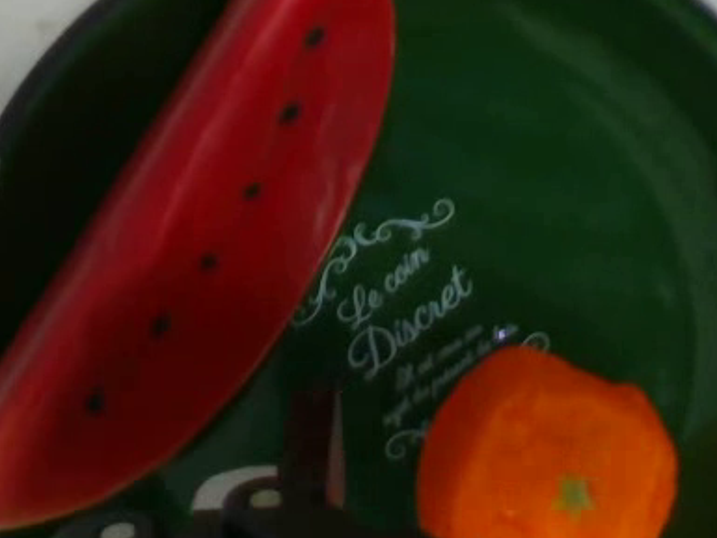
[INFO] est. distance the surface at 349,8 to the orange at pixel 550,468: 110 mm.
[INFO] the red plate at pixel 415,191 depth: Not found.
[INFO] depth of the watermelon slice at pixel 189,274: 247 mm.
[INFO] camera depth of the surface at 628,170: 290 mm.
